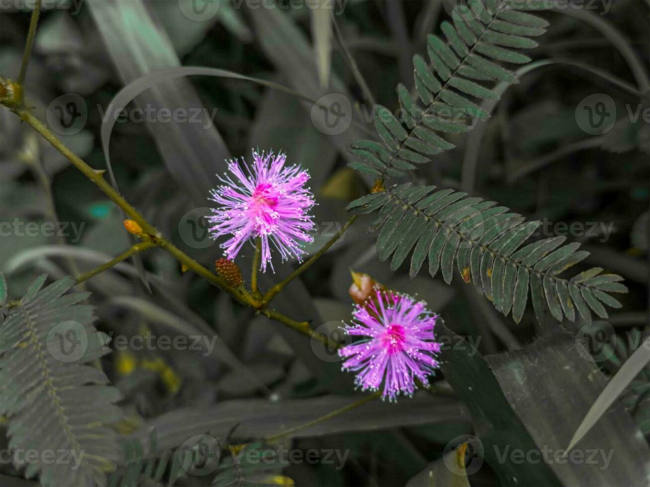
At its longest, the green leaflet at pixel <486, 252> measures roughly 47mm.
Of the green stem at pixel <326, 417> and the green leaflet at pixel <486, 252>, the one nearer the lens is the green leaflet.
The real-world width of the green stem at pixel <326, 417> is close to 1mm.
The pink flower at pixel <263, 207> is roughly 20mm across.
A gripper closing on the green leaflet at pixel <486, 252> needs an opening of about 14mm.
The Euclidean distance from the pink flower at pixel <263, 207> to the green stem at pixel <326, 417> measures 53mm.
